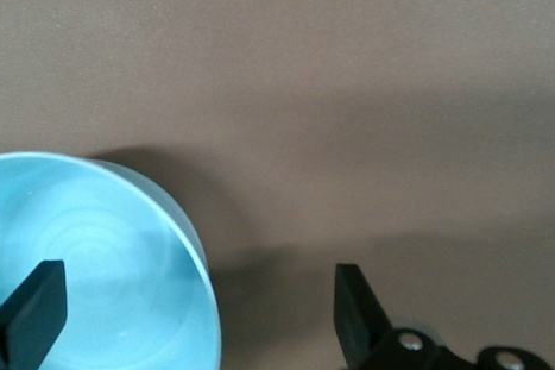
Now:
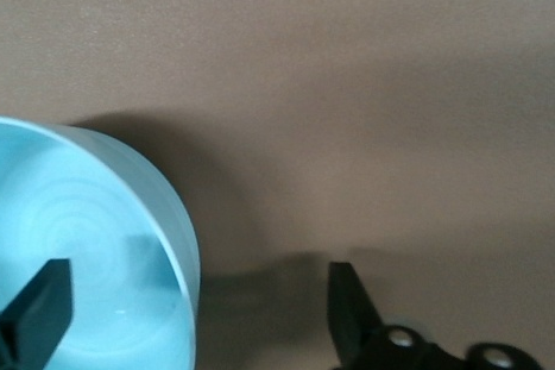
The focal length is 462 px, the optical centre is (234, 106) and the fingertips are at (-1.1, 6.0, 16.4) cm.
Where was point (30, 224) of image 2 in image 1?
[44, 249]
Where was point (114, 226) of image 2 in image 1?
[127, 249]
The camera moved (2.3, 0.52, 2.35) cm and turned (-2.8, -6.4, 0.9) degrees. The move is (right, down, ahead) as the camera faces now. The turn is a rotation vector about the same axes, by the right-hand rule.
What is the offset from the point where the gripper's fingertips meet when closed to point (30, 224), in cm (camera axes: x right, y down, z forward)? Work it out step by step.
Match in image 1: (44, 249)
Lens distortion: small
With the camera's turn undone = (44, 249) rotated by (2.8, 6.4, -0.9) degrees = (106, 222)
Parallax in x = 106 - 30 = 76 px
Pixels from centre = 106 - 234 = -128 px
Depth = (focal length * move right - pixels from centre * move ahead) / parallax = (462 * 2.3 - (-128) * 2.35) / 76 = (1062.6 - (-300.8)) / 76 = 1363.4 / 76 = 17.9 cm
Right of the camera = (x - centre x) * depth / focal length = (30 - 234) * 17.9 / 462 = -7.9 cm
Down from the camera = (y - centre y) * depth / focal length = (224 - 106) * 17.9 / 462 = 4.6 cm
Offset = (right, down, depth) - fingertips = (-7.9, 4.6, 17.9) - (-1.1, 6.0, 16.4) = (-6.8, -1.4, 1.5) cm
Between the fingers? no
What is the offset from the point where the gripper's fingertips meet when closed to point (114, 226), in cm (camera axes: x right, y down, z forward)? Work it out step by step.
Match in image 1: (127, 249)
Lens distortion: small
With the camera's turn undone = (127, 249) rotated by (2.8, 6.4, -0.9) degrees = (183, 223)
Parallax in x = 183 - 114 = 69 px
Pixels from centre = 183 - 234 = -51 px
Depth = (focal length * move right - pixels from centre * move ahead) / parallax = (462 * 2.3 - (-51) * 2.35) / 69 = (1062.6 - (-119.85)) / 69 = 1182.45 / 69 = 17.1 cm
Right of the camera = (x - centre x) * depth / focal length = (114 - 234) * 17.1 / 462 = -4.4 cm
Down from the camera = (y - centre y) * depth / focal length = (226 - 106) * 17.1 / 462 = 4.4 cm
Offset = (right, down, depth) - fingertips = (-4.4, 4.4, 17.1) - (-1.1, 6.0, 16.4) = (-3.3, -1.6, 0.7) cm
Between the fingers? maybe
